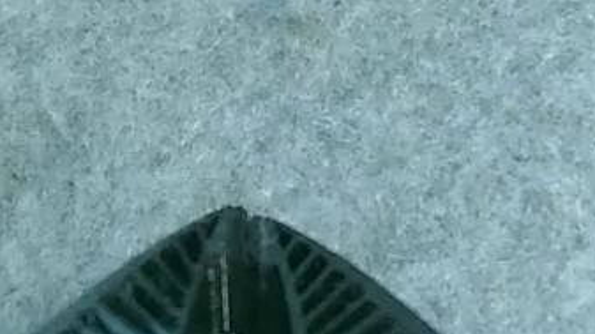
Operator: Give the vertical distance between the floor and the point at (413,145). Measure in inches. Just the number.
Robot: 0.0
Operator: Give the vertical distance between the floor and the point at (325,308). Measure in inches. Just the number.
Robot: 2.1
